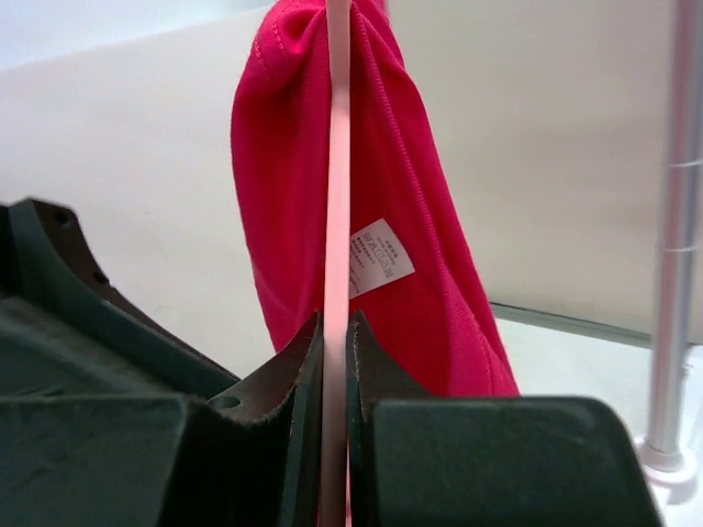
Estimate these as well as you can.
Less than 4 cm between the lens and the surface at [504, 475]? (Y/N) Y
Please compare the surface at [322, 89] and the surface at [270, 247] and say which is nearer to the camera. the surface at [322, 89]
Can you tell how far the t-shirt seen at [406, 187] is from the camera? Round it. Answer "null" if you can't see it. 16 cm
